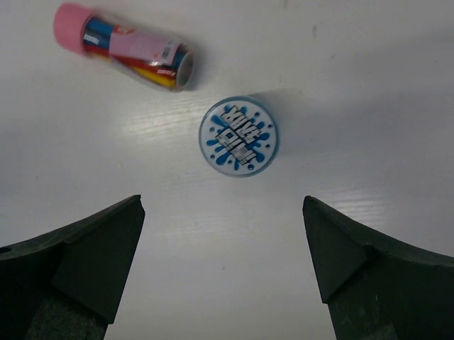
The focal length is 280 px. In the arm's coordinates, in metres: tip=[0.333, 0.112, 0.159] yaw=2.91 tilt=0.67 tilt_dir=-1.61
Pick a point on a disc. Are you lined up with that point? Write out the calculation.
Disc: pixel (238, 136)
Spot straight below the gripper: (240, 172)
Offset right in the image ≈ -0.002 m
Offset up in the image ≈ 0.028 m
Image right, in the arm's axes = (cos(yaw), sin(yaw)) = (cos(2.91), sin(2.91)) = (-0.973, 0.230)
Image up, in the arm's axes = (-sin(yaw), cos(yaw)) = (-0.230, -0.973)
Move = offset right × image right + offset up × image up = -0.002 × (-0.973, 0.230) + 0.028 × (-0.230, -0.973) = (-0.004, -0.028) m
Target = tip + move = (0.333, 0.112) + (-0.004, -0.028) = (0.329, 0.084) m
Distance to move = √((-0.004)² + (-0.028)²) = 0.028 m
Lined up (within 0.02 m)? 0.028 ≥ 0.02, so no
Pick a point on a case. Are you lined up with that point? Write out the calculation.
Case: pixel (124, 46)
Spot straight below the gripper: (240, 172)
Offset right in the image ≈ -0.103 m
Offset up in the image ≈ 0.102 m
Image right, in the arm's axes = (cos(yaw), sin(yaw)) = (cos(2.91), sin(2.91)) = (-0.973, 0.230)
Image up, in the arm's axes = (-sin(yaw), cos(yaw)) = (-0.230, -0.973)
Move = offset right × image right + offset up × image up = -0.103 × (-0.973, 0.230) + 0.102 × (-0.230, -0.973) = (0.077, -0.123) m
Target = tip + move = (0.333, 0.112) + (0.077, -0.123) = (0.410, -0.011) m
Distance to move = √(0.077² + (-0.123)²) = 0.145 m
Lined up (within 0.02 m)? 0.145 ≥ 0.02, so no
